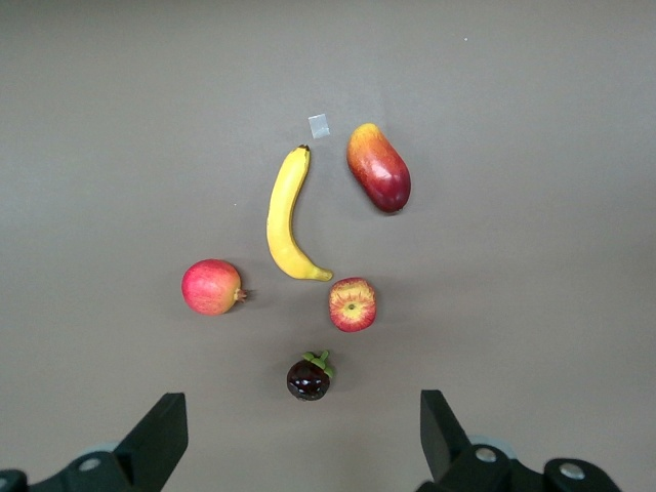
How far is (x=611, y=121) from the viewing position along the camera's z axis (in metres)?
0.540

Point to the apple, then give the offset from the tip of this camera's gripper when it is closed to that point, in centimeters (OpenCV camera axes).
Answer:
(352, 304), offset (3.8, 1.0, 36.5)

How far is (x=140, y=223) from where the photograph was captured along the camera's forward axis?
58.1 centimetres

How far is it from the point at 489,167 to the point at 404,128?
0.431 ft

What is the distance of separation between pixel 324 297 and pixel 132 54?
43.5 centimetres

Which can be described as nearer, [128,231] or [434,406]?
[434,406]

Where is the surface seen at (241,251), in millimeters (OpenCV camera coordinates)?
(-132, 2, 583)

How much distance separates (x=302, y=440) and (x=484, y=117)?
0.553 m

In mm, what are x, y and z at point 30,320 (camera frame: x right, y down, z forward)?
(-466, 108, 609)

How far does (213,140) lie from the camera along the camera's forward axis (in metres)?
0.560

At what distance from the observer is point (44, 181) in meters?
0.576

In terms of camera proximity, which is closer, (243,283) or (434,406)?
(434,406)

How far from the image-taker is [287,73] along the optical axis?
0.543 m

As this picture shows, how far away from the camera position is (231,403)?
61.9 centimetres

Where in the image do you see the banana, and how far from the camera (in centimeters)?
(288, 215), 54.4 centimeters

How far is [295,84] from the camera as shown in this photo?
21.44 inches

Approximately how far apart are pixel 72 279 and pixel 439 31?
63.9 centimetres

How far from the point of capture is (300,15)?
53.2 centimetres

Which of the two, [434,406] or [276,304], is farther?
[276,304]
